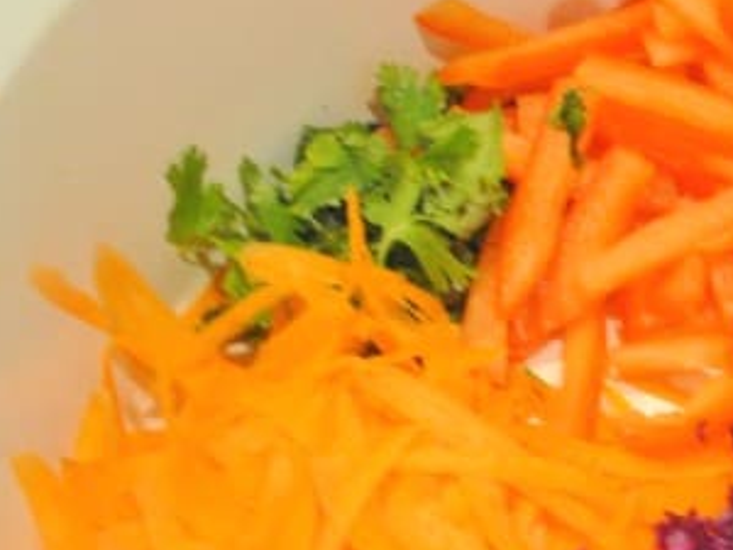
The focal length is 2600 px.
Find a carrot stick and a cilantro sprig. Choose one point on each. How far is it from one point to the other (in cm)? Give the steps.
Carrot stick: at (568, 297), depth ≈ 43.4 cm
Cilantro sprig: at (392, 182), depth ≈ 44.2 cm
Gap across the image ≈ 3.6 cm
Depth gap = 44.2 - 43.4 = 0.8 cm
Distance = √(gap across the image² + depth gap²) = √(3.6² + 0.8²) = 3.7 cm
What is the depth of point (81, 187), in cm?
41.7
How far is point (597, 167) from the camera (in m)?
0.440
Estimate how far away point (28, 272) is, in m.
0.408
